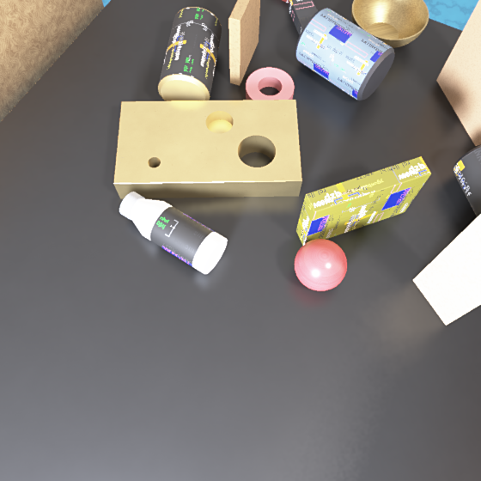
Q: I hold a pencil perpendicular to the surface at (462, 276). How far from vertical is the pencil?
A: 90 deg
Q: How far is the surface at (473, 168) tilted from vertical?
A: 34 deg
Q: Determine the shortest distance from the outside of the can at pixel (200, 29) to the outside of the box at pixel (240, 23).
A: 1.9 centimeters
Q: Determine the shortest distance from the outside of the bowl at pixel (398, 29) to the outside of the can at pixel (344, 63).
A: 1.1 centimeters
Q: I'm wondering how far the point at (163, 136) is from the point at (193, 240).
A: 14.6 centimeters
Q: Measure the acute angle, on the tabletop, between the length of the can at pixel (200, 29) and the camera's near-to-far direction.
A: 6 deg
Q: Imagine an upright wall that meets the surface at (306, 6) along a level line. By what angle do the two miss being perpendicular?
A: 0 deg
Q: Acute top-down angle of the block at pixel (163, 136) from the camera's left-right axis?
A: 1 deg
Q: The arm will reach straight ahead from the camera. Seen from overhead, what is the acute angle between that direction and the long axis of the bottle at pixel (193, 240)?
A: 58 deg
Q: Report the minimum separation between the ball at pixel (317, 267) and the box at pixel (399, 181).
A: 0.7 centimeters
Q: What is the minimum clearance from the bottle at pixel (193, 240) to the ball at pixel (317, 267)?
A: 7.9 centimeters
